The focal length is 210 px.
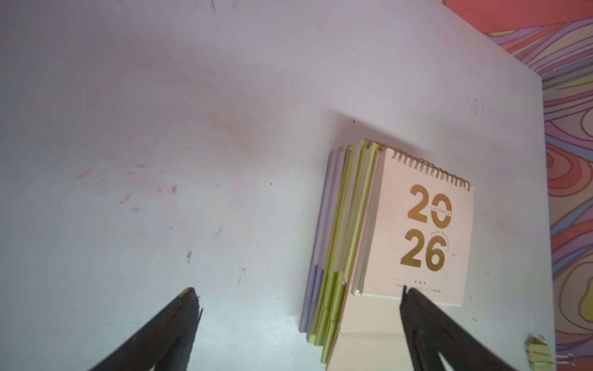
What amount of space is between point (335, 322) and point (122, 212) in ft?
0.734

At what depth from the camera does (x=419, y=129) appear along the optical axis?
349 mm

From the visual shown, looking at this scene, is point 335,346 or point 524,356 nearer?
point 335,346

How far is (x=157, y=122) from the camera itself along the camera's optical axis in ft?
0.665

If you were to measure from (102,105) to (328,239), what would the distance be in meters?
0.253

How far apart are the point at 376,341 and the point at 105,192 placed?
296 mm

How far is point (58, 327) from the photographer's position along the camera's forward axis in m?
0.165

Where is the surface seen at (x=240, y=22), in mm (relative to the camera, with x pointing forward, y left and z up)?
(243, 66, 177)

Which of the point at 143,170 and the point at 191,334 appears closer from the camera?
the point at 191,334

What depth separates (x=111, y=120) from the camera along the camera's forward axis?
188mm

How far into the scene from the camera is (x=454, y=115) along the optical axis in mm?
390

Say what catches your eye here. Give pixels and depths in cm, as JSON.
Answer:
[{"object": "peach pink cover", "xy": [424, 231], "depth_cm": 22.3}]

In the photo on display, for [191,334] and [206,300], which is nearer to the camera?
[191,334]

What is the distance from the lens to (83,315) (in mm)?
172

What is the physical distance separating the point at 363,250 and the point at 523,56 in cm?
68.6

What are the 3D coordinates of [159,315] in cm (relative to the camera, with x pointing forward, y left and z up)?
(7.6, 5.1, -4.6)

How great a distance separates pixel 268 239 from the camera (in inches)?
9.31

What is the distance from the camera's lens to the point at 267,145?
24.4 cm
